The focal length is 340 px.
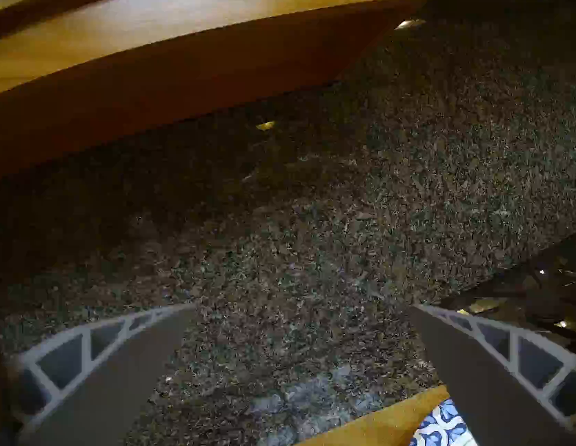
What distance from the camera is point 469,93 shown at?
24.67 inches

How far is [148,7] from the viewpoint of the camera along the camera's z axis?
24.7 cm

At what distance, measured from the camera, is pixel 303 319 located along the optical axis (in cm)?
59.0

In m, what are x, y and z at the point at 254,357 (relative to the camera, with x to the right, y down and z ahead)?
(-0.058, 0.235, 0.577)

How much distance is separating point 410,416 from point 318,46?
45.2 centimetres

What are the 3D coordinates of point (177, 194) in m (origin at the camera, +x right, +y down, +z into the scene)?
(-0.176, -0.044, 0.529)

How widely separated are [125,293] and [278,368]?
290 millimetres

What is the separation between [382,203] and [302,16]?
392 millimetres

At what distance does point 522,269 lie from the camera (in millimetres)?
578

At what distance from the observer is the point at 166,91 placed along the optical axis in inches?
14.67

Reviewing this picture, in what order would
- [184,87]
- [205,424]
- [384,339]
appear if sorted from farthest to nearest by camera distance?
[384,339] → [205,424] → [184,87]

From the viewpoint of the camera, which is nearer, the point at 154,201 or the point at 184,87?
the point at 184,87

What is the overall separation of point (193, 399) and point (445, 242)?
55.2cm

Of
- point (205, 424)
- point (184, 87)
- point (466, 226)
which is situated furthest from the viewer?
point (466, 226)

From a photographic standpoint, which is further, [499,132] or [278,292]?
[499,132]

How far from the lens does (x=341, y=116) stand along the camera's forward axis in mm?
575

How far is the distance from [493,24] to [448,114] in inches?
9.62

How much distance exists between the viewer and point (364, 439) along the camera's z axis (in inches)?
14.42

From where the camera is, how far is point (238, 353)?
1.869ft

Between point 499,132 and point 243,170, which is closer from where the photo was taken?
point 243,170

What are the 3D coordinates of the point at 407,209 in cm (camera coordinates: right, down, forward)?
(22.4, -2.4, 61.6)

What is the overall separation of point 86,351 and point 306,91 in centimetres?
54.8

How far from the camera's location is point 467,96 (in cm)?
62.7
